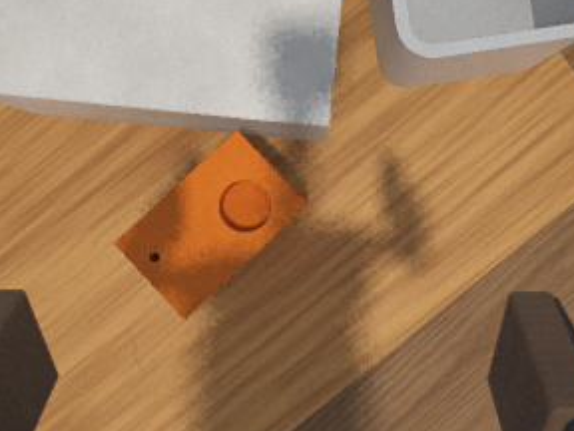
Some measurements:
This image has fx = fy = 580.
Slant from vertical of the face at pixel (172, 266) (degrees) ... 90 deg
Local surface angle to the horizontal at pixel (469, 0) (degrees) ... 0 deg
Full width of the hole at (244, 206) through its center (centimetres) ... 2.5 centimetres
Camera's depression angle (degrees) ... 87 deg
